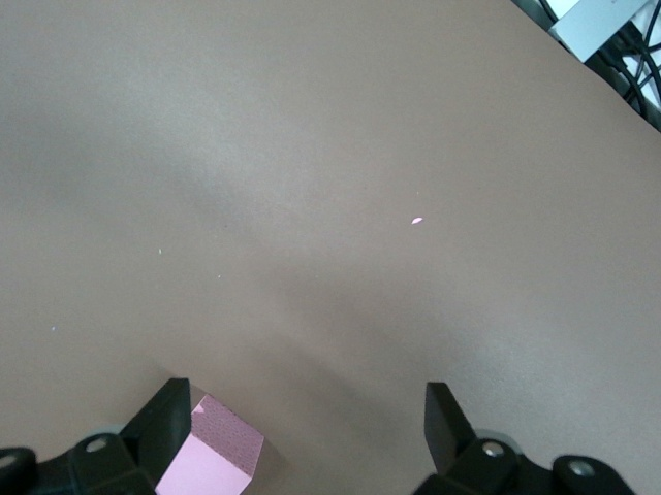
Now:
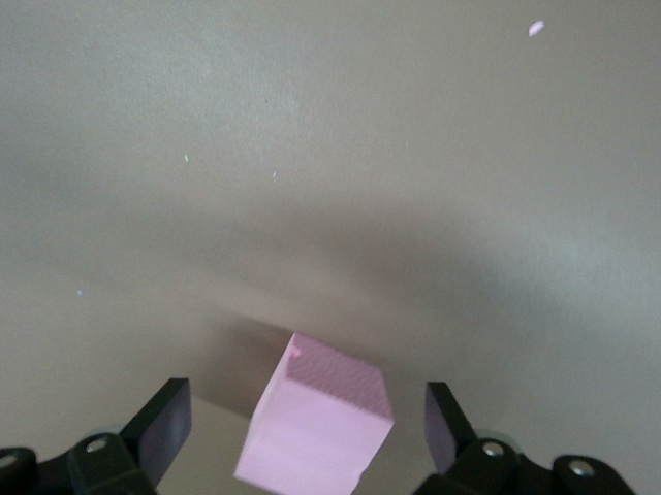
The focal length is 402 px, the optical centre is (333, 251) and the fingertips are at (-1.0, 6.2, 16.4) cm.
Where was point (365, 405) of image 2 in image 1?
[235, 462]
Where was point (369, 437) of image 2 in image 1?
[232, 486]
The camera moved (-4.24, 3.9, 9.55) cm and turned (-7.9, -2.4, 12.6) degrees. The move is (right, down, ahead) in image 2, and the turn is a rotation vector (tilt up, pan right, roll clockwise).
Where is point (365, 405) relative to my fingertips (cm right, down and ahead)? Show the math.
Match in image 1: (235, 462)
Lens distortion: small
Without the rotation = (235, 462) rotated by (7.9, 2.4, -12.6) degrees = (297, 408)
Disparity in x = 297 − 365 = -68 px
Pixels from centre = 297 − 333 = -36 px
Depth = (focal length × move right − pixels from centre × move ahead) ÷ disparity = (402 × (-4.24) − (-36) × 9.55) ÷ (-68) = (-1704.48 − (-343.8)) ÷ (-68) = -1360.68 ÷ (-68) = 20.0 cm
Right of the camera = (x − centre x) × depth ÷ focal length = (365 − 333) × 20.0 ÷ 402 = 1.6 cm
Down from the camera = (y − centre y) × depth ÷ focal length = (405 − 251) × 20.0 ÷ 402 = 7.7 cm
From the fingertips = (right, down, depth) − fingertips = (1.6, 7.7, 20.0) − (-1.0, 6.2, 16.4) = (2.6, 1.5, 3.6) cm
Would the fingertips close on that exact spot? no
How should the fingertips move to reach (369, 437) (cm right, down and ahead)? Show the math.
Match in image 1: (232, 486)
Lens distortion: small
Without the rotation = (232, 486) rotated by (7.9, 2.4, -12.6) degrees = (300, 429)
Disparity in x = 300 − 369 = -69 px
Pixels from centre = 300 − 333 = -33 px
Depth = (focal length × move right − pixels from centre × move ahead) ÷ disparity = (402 × (-4.24) − (-33) × 9.55) ÷ (-69) = (-1704.48 − (-315.15)) ÷ (-69) = -1389.33 ÷ (-69) = 20.1 cm
Right of the camera = (x − centre x) × depth ÷ focal length = (369 − 333) × 20.1 ÷ 402 = 1.8 cm
Down from the camera = (y − centre y) × depth ÷ focal length = (437 − 251) × 20.1 ÷ 402 = 9.3 cm
From the fingertips = (right, down, depth) − fingertips = (1.8, 9.3, 20.1) − (-1.0, 6.2, 16.4) = (2.8, 3.1, 3.7) cm
Would the fingertips close on that exact spot? no
